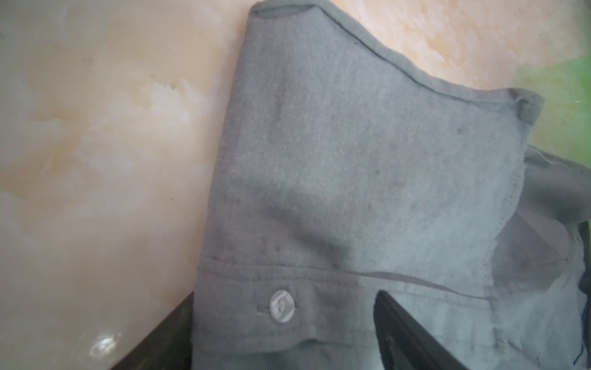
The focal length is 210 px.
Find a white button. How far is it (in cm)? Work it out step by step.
Location: (282, 306)
Opposite edges: (269, 306), (294, 306)
Apparent span = 294 − 269 = 25 px
Real span ≈ 1.1 cm
Distance = focal length × real span / apparent span = 210 × 1.1 / 25 = 9.2 cm
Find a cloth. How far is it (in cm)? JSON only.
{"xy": [368, 182], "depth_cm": 10.7}
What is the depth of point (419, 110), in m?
0.128
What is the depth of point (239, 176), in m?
0.089
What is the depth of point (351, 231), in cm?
10.3
